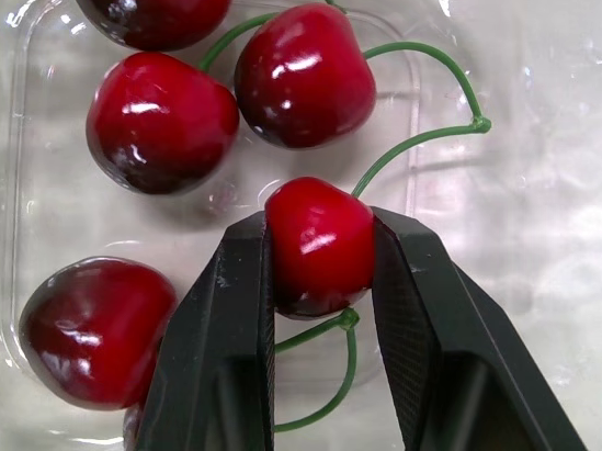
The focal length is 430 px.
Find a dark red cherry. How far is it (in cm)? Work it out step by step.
Position in the image: (321, 230)
Edge pixels: (315, 178), (329, 312)
Size in pixels = sqrt((329 - 315)^2 + (312 - 178)^2) = 135 px
Physical size: about 2.9 cm
Distance = focal length * physical size / size in pixels = 430 * 2.9 / 135 = 9.2 cm
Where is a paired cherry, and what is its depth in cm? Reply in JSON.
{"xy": [93, 324], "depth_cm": 8.7}
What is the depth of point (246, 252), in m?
0.08
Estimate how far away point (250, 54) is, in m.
0.09
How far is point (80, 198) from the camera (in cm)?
10.8
